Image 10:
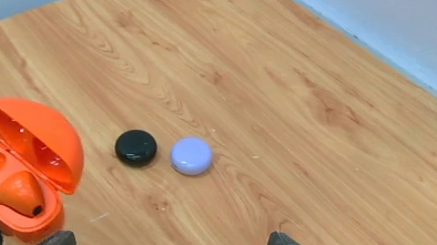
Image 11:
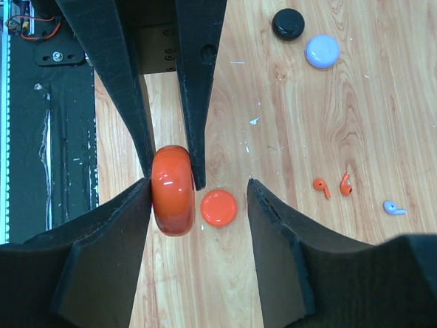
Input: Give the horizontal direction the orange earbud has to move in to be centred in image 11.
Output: left
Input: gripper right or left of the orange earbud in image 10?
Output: right
